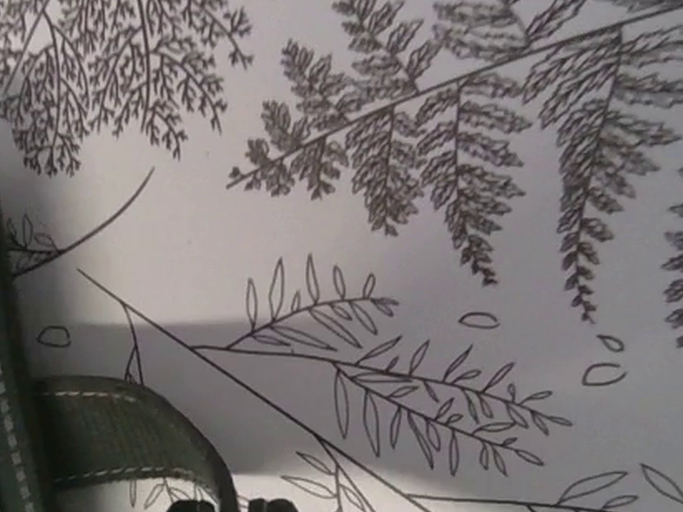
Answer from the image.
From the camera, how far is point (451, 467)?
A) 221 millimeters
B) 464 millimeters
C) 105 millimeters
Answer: C)
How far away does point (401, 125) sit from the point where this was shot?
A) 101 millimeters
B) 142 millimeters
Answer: A)
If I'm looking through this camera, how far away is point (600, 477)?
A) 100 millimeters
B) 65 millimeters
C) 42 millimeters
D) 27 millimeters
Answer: A)
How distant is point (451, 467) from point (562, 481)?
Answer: 15 millimeters
